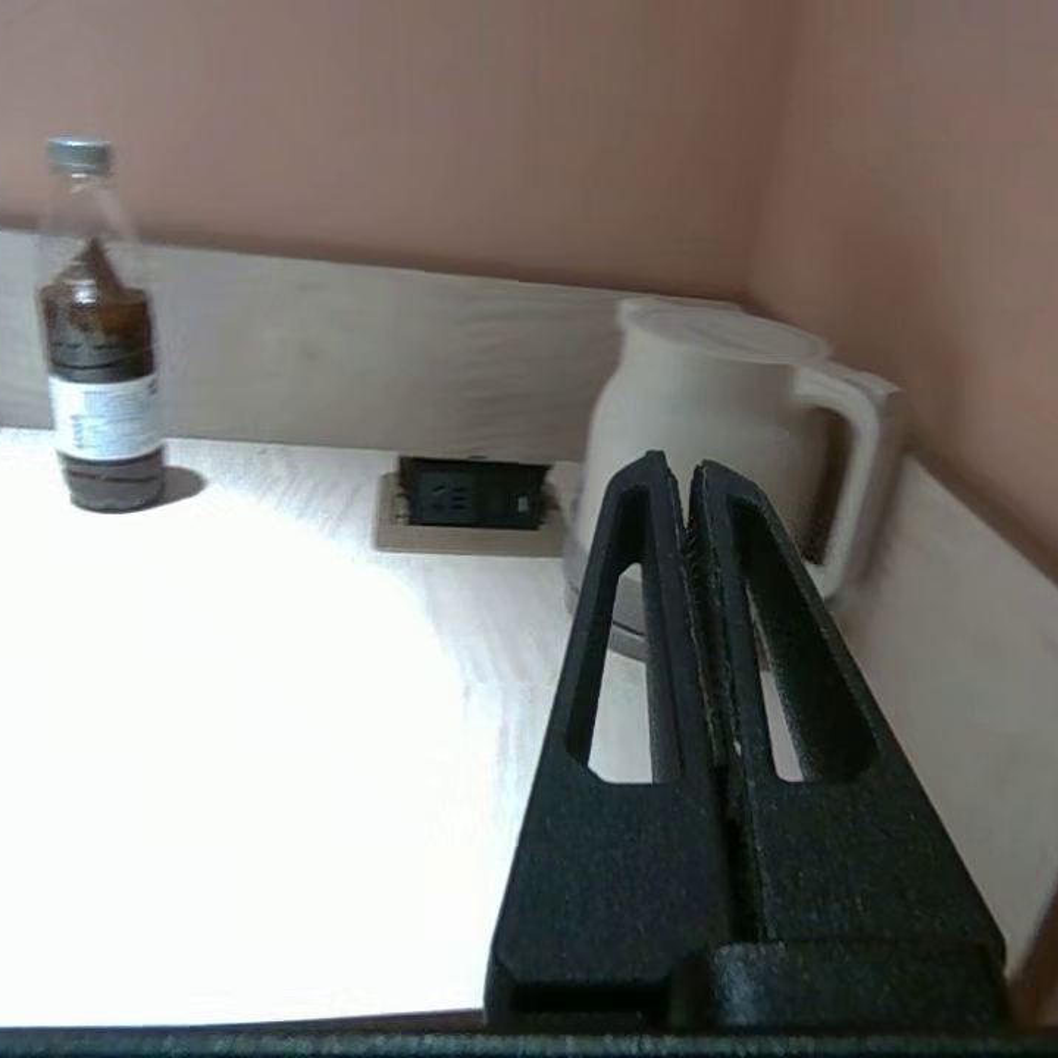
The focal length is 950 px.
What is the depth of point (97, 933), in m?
0.352
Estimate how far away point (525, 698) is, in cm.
51.7
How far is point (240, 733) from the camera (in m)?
0.458
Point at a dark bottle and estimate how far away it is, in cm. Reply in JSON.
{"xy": [93, 303], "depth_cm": 58.1}
